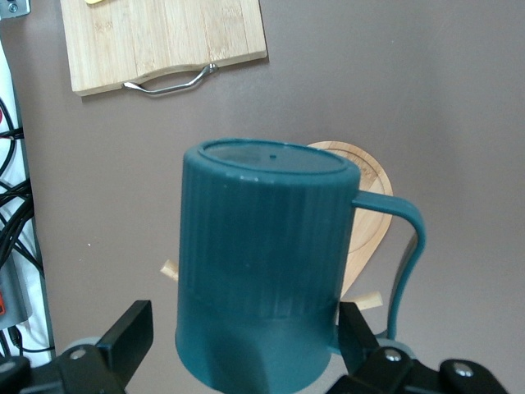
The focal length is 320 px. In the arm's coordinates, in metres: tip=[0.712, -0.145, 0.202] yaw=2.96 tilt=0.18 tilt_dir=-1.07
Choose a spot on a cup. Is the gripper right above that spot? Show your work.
Cup: pixel (263, 254)
Spot straight below the gripper: (245, 320)
Gap right in the image ≈ 0.017 m
Gap up in the image ≈ 0.040 m
Image right, in the arm's axes = (cos(yaw), sin(yaw)) = (cos(2.96), sin(2.96)) = (-0.984, 0.181)
Image up, in the arm's axes = (-sin(yaw), cos(yaw)) = (-0.181, -0.984)
Move = gap right × image right + gap up × image up = 0.017 × (-0.984, 0.181) + 0.040 × (-0.181, -0.984) = (-0.024, -0.036) m
New position = tip + move = (0.712, -0.145) + (-0.024, -0.036) = (0.688, -0.181) m
Length of the move = √((-0.024)² + (-0.036)²) = 0.043 m
Lined up (within 0.02 m)? 0.043 ≥ 0.02, so no
